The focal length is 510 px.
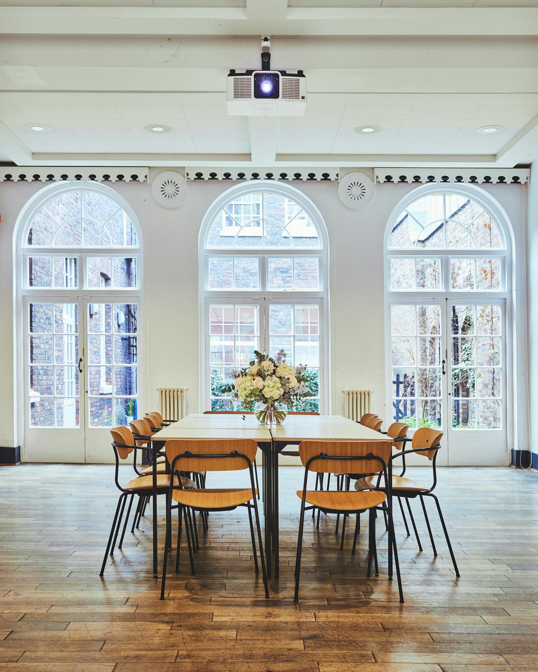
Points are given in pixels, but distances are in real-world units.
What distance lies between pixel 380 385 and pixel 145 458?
10.8 ft

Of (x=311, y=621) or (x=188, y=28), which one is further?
(x=188, y=28)

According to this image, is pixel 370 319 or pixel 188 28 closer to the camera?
pixel 188 28

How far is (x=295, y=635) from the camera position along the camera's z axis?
104 inches

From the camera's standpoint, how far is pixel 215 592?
3123 mm

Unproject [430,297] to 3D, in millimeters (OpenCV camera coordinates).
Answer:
(2258, -544, 7148)

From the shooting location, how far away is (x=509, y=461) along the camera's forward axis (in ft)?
23.0

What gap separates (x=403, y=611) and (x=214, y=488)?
2548 millimetres

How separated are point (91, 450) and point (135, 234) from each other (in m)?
3.06

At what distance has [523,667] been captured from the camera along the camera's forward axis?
2377 millimetres

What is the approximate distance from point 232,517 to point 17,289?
464cm

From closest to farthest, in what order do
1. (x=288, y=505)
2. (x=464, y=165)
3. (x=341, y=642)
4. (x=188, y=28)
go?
(x=341, y=642) < (x=188, y=28) < (x=288, y=505) < (x=464, y=165)

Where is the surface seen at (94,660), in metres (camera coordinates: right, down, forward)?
(-0.84, 1.55, 2.44)

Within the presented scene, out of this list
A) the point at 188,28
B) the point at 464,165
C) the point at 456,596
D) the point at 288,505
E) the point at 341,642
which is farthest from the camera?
the point at 464,165

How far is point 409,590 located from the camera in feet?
10.4

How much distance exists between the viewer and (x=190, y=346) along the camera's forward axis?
694 centimetres

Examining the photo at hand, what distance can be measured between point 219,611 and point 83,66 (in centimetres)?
435

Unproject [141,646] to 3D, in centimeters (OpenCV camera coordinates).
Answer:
(-63, 155, 254)

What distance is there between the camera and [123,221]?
7.20m

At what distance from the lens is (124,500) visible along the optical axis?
3.65 metres

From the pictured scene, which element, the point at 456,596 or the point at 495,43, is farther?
the point at 495,43

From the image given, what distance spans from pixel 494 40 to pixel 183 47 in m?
2.62

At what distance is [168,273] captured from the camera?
22.9ft
